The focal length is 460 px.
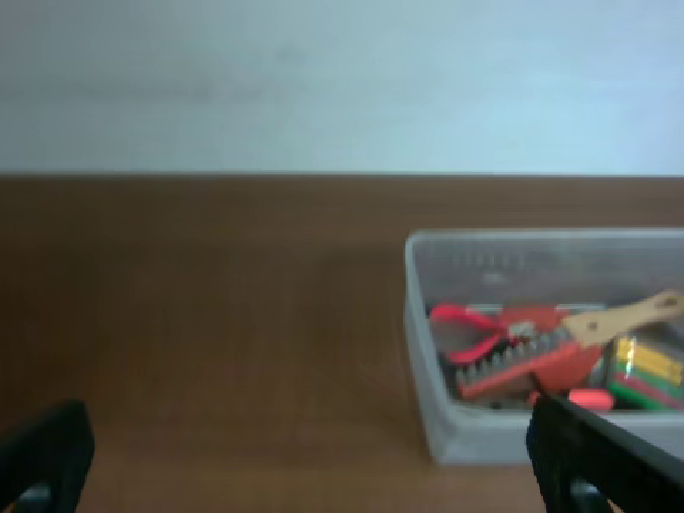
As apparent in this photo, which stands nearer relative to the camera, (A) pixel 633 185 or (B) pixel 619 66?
(B) pixel 619 66

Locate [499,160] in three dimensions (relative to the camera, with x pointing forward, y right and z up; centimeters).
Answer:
(68.5, 22.7, 13.9)

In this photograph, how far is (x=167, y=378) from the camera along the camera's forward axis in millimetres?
424

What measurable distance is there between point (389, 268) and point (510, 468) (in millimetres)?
240

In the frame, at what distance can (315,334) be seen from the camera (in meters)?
0.469

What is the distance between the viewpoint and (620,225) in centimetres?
61.5

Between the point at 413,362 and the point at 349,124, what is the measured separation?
1.156 feet

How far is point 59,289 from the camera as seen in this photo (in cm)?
50.0

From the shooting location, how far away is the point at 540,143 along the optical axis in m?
0.669

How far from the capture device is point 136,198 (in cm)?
62.6

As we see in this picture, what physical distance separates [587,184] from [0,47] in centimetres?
80.5

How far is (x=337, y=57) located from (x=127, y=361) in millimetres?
428

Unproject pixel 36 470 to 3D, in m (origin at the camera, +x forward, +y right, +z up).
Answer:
(0.074, -0.051, -0.036)

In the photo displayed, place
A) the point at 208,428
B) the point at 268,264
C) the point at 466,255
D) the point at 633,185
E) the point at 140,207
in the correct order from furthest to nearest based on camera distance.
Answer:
the point at 633,185 > the point at 140,207 > the point at 268,264 > the point at 466,255 > the point at 208,428

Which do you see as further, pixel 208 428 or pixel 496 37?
pixel 496 37

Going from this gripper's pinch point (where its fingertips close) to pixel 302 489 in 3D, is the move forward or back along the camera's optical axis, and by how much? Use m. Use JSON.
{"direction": "forward", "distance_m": 0.264}

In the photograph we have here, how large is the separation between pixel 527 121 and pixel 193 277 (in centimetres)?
48.8

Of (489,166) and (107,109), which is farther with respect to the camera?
(489,166)

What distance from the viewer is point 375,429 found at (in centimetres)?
39.7

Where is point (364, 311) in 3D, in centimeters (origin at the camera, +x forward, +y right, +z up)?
(49.3, 2.2, -5.8)

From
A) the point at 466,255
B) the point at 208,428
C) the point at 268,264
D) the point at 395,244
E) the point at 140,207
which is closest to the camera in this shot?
the point at 208,428

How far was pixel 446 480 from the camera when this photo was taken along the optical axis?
370mm

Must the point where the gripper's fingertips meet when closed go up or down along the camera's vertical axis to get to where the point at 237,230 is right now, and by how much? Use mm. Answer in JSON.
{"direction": "up", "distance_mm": 67}

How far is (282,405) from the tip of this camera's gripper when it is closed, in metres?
0.333

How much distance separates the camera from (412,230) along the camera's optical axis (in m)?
0.594

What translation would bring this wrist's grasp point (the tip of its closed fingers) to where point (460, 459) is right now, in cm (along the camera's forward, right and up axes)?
(27.4, 10.0, -12.6)

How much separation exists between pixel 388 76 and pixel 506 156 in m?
0.215
